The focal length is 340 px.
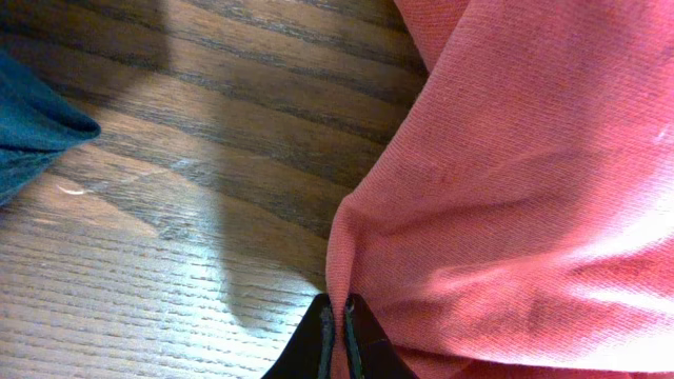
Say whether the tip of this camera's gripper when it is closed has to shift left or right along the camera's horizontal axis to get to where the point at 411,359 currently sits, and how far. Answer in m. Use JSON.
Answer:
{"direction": "right", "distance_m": 0.023}

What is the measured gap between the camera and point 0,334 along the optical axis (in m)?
0.10

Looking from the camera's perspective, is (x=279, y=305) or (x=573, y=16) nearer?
(x=573, y=16)

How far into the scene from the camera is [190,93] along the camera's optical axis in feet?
0.30

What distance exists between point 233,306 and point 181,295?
16mm

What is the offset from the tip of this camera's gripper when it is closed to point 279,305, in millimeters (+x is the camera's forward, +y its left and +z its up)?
(12, 18, -3)

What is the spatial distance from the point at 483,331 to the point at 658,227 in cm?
5.8

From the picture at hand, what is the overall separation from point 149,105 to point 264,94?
0.03m

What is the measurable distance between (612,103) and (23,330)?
18.3 cm

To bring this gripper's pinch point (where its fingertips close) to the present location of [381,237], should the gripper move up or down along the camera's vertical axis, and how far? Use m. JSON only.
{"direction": "up", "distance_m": 0.020}

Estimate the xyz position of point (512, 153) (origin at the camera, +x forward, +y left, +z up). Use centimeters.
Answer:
(9.2, -4.7, 1.0)

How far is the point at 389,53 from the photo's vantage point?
0.09 metres

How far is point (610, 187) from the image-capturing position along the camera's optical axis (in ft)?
0.30

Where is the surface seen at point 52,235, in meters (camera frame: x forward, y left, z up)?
(0.099, 0.085, -0.013)

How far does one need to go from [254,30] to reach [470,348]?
11.1cm

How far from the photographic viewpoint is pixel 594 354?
0.337 feet

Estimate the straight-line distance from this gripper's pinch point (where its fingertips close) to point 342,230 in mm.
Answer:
23

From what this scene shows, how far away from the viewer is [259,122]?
95 mm

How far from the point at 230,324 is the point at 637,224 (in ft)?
0.41

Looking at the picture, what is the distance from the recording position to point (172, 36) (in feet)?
0.29

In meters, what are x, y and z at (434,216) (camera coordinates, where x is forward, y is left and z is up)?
(0.096, -0.026, -0.007)

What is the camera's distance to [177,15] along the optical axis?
8.8 cm

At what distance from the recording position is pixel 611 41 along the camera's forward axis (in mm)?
84
